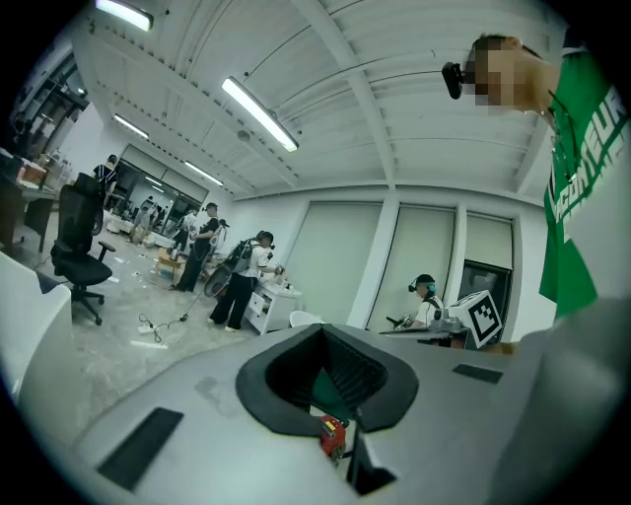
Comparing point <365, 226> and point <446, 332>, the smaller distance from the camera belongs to point <446, 332>.
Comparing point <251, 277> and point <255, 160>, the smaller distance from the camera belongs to point <251, 277>.
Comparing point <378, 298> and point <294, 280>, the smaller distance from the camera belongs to point <378, 298>.
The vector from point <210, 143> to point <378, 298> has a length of 4.36m.
